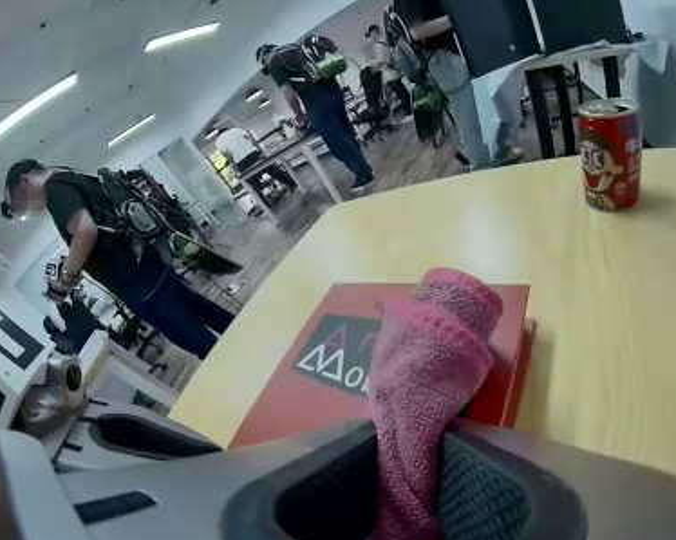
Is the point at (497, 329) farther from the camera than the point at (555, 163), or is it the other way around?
The point at (555, 163), I'd say.
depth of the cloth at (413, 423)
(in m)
Roughly 0.081 m from the viewpoint.
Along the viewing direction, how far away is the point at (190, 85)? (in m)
I'd estimate 4.649 m.
